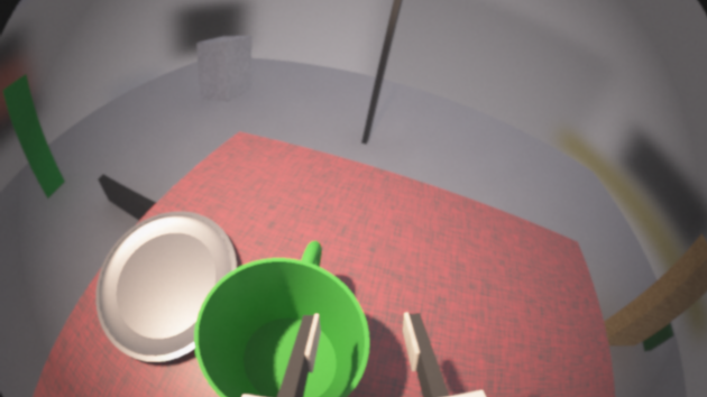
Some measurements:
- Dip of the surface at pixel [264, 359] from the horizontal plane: 0 deg
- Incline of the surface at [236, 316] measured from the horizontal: 85 deg
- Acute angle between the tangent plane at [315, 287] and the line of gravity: 3 deg
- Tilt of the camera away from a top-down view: 49 deg
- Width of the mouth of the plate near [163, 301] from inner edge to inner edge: 17.1 cm
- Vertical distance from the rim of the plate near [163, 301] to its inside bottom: 1.0 cm
